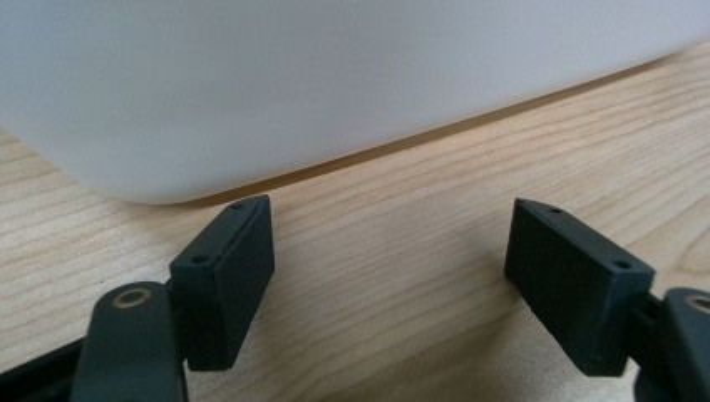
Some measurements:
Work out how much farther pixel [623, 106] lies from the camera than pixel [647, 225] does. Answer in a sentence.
It's 1.0 inches farther away.
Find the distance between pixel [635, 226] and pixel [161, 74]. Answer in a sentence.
My estimate is 5.4 inches.
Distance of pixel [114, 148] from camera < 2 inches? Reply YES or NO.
NO
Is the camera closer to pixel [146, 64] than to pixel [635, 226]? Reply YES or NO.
YES
